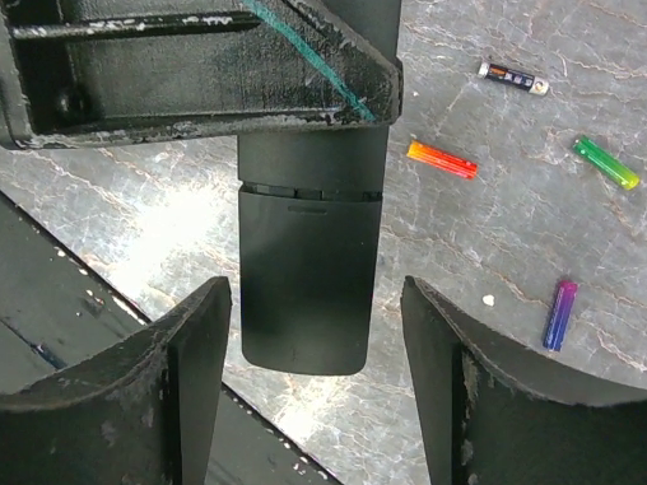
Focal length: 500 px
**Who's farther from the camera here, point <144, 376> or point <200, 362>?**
point <200, 362>

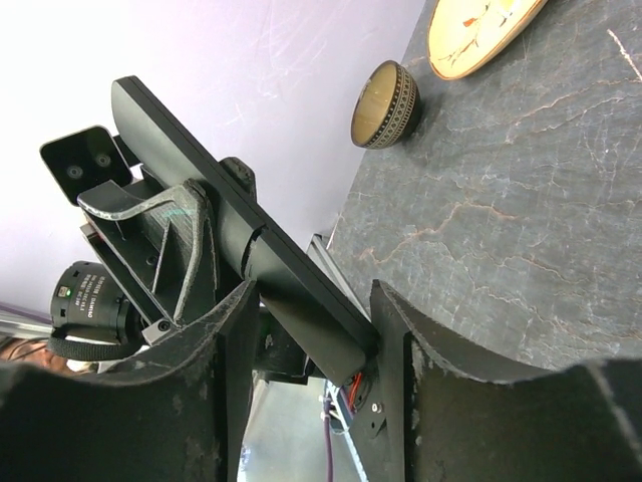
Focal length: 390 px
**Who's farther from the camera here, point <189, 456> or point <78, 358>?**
point <78, 358>

